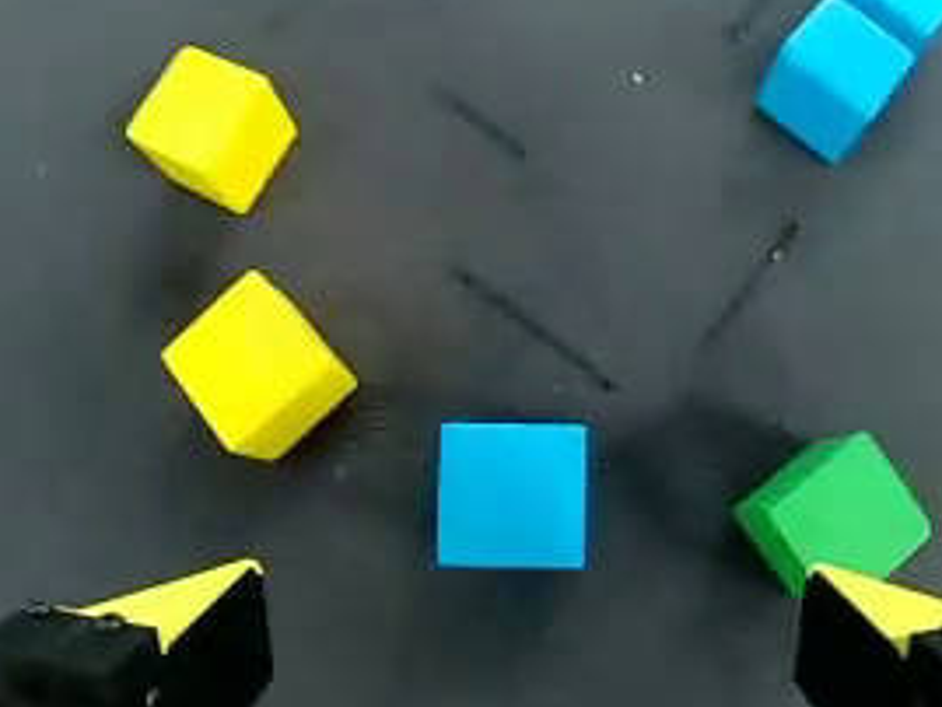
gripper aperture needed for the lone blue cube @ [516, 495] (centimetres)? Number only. 3.1
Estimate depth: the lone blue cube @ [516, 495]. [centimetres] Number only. 14.6
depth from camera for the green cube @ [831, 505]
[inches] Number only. 5.6
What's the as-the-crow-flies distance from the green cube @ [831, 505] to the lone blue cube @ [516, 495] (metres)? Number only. 0.067
